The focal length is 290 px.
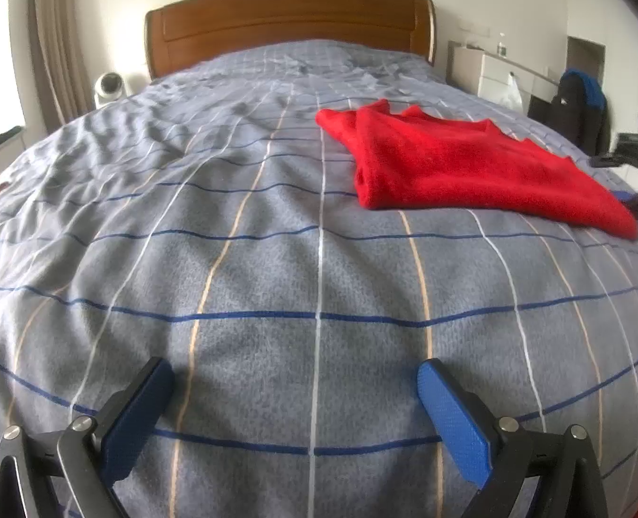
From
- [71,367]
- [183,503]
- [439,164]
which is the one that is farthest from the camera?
[439,164]

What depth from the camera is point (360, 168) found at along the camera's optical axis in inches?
7.72

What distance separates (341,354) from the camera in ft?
0.324

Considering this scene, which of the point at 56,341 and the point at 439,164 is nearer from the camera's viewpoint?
the point at 56,341

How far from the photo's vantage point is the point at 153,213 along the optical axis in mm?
163

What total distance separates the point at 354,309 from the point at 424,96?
2.241 ft

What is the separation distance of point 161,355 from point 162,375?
13 mm

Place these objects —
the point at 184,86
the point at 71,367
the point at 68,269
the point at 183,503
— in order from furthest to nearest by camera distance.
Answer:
the point at 184,86
the point at 68,269
the point at 71,367
the point at 183,503

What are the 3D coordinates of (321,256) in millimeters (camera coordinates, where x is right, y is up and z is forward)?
(1, 1, 135)

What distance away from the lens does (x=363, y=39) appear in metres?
1.370

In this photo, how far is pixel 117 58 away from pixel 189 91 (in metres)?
1.589

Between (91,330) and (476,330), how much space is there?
169 mm

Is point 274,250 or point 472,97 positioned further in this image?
point 472,97

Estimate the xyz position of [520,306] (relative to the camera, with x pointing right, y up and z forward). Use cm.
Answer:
(10.0, -2.1, 11.7)

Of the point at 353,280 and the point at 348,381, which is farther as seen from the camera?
the point at 353,280

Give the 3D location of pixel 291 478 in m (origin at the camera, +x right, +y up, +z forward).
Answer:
(-0.007, -0.068, 0.071)

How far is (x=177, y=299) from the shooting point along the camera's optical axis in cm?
11.4

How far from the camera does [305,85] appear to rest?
63.5cm

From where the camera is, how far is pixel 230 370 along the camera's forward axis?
3.66 inches

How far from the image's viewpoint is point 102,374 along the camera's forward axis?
85 mm

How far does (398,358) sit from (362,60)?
1483 mm

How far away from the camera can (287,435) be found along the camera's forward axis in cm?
8.0

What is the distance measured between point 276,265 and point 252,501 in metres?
0.097
